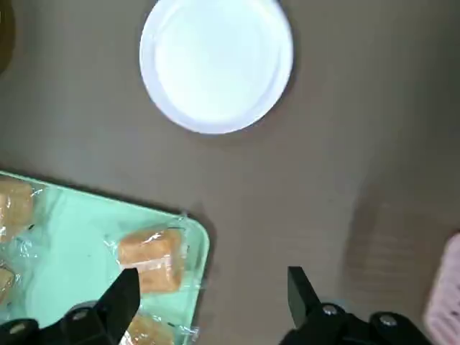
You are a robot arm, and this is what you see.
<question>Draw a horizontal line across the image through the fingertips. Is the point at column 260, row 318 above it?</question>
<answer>No.</answer>
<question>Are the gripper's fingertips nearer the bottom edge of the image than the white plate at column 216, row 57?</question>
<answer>Yes.</answer>
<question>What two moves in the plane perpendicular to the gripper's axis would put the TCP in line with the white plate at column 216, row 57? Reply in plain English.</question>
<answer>You'd move 0.010 m to the left and 0.176 m up.</answer>
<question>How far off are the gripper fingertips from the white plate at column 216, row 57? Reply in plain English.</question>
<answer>0.275 m in a straight line.</answer>
